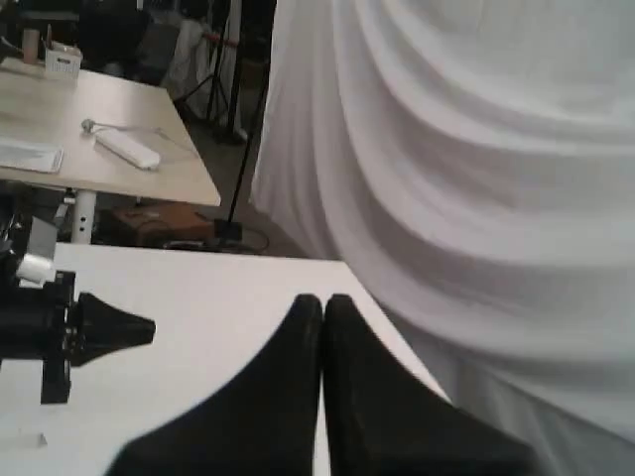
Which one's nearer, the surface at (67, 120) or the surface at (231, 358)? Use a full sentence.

Between the surface at (67, 120) and the surface at (231, 358), the lens is nearest to the surface at (231, 358).

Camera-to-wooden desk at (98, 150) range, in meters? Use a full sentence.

The camera sees the wooden desk at (98, 150) at a depth of 1.43 m.

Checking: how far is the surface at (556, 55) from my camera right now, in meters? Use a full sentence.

Measured from the camera, the surface at (556, 55) is 1.30 m away.

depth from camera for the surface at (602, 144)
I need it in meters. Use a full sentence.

As far as I can tell, the surface at (602, 144) is 1.17 m from the camera.

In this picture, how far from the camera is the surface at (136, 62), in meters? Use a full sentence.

The range from the camera to the surface at (136, 62) is 3.49 m.

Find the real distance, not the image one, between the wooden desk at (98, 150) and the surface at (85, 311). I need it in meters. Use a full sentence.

A string stretched from the wooden desk at (98, 150) to the surface at (85, 311) would measure 1.12 m.

